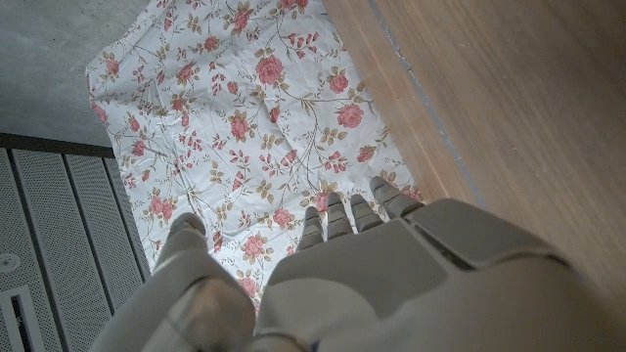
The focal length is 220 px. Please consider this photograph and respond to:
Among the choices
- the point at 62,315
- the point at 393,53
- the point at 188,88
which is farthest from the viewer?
the point at 62,315

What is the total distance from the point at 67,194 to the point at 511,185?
5.785 ft

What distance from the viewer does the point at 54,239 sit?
105.0 centimetres

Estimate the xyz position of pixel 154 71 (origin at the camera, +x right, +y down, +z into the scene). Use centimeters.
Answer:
(-55.0, -36.1, 77.7)

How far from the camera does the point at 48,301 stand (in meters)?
0.95

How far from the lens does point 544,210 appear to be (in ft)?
0.53

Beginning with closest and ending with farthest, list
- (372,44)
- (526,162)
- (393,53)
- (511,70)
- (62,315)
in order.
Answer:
(511,70) → (526,162) → (393,53) → (372,44) → (62,315)

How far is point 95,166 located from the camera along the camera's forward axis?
4.442 ft

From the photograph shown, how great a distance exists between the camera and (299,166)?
592 mm

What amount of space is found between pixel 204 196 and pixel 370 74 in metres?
0.57

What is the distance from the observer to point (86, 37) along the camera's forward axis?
88.1 cm

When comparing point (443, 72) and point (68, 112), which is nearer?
point (443, 72)

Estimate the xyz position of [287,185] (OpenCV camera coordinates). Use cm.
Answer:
(-5.8, 0.9, 59.9)

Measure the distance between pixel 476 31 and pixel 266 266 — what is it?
59.7 centimetres

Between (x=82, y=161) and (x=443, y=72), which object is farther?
(x=82, y=161)

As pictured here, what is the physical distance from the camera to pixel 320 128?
1.899 ft

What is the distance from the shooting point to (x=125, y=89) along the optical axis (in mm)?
802

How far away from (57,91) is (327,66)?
1.27 meters

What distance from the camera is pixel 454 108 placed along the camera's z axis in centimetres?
21.3

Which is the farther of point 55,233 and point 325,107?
point 55,233

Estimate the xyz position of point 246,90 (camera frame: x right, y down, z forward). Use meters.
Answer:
(-0.184, -0.253, 0.655)

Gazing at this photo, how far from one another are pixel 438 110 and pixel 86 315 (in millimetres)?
1577

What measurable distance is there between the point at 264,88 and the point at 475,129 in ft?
1.85
